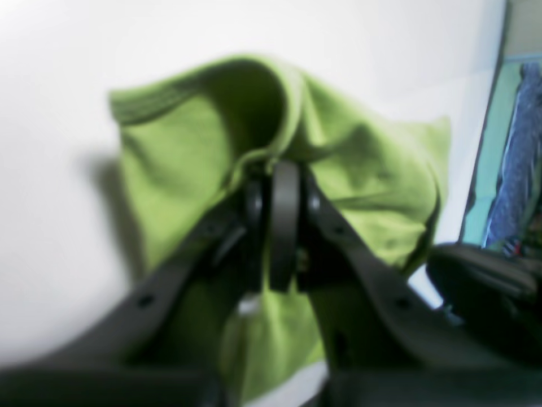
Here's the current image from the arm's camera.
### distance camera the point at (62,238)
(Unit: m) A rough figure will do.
Around 0.12 m.

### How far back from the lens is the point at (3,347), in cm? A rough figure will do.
Around 11 cm.

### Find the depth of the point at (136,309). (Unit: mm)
Around 61 mm.

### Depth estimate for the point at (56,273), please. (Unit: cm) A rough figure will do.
Around 12 cm.

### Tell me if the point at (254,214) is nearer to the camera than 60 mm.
No.

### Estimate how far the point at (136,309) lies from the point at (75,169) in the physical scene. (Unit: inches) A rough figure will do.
Around 3 in.

